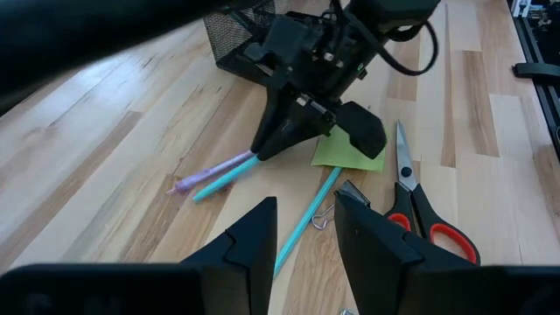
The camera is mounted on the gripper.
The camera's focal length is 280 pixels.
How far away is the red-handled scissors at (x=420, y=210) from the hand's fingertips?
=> 19.7 centimeters, roughly.
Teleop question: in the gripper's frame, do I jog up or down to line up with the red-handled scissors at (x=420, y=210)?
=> It's down in the gripper's frame.
